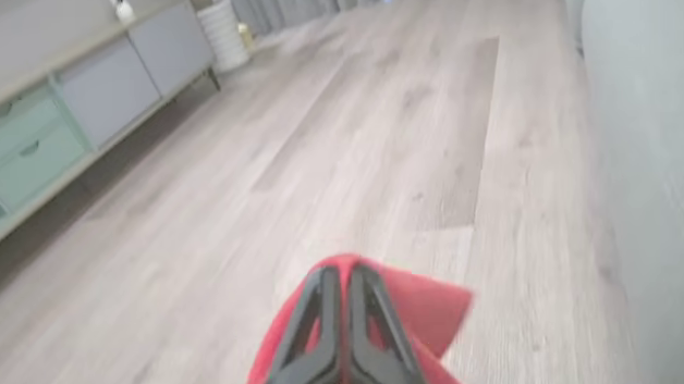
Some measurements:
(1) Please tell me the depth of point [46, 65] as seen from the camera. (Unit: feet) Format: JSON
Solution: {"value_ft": 6.4}
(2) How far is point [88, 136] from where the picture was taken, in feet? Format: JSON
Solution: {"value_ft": 6.8}
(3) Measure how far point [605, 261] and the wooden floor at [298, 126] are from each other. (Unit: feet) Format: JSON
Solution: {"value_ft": 4.3}
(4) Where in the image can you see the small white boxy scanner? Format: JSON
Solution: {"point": null}
